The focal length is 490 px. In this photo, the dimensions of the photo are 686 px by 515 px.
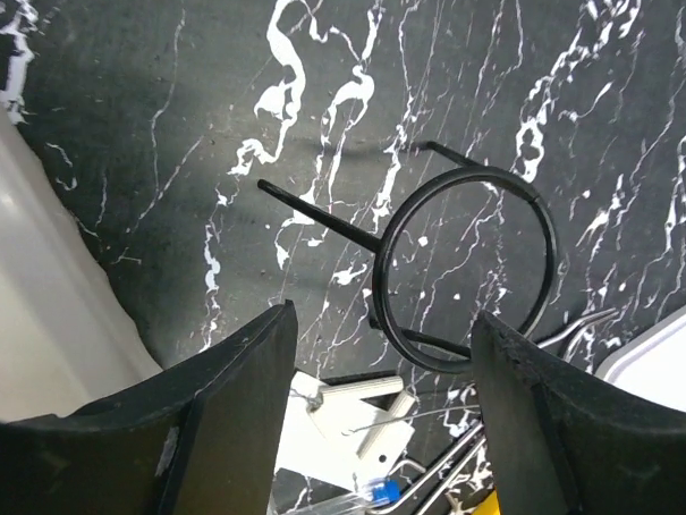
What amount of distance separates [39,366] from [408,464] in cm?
23.9

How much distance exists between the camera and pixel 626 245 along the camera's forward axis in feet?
1.209

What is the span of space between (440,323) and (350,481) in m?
0.123

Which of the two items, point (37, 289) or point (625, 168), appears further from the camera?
point (625, 168)

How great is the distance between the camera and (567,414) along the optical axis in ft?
0.231

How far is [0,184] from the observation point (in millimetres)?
236

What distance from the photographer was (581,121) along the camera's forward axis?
1.084 feet

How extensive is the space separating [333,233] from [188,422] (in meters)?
0.224

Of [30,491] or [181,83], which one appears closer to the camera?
[30,491]

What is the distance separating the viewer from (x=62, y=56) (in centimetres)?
23.7

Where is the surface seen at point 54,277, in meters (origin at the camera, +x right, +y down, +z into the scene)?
(-0.139, 0.010, 0.251)

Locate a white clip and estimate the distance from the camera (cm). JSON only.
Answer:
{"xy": [358, 418], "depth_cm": 32.2}

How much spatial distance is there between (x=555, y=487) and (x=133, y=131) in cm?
24.6

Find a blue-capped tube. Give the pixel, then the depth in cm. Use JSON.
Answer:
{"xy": [381, 491], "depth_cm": 32.5}

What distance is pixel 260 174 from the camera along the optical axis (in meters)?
0.275

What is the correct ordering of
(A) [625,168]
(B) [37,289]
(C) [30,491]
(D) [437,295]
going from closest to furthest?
(C) [30,491], (B) [37,289], (D) [437,295], (A) [625,168]

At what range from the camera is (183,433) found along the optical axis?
0.240 ft

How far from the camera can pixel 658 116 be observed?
0.351 metres

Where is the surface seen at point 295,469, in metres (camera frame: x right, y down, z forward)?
(-0.030, 0.136, 0.318)
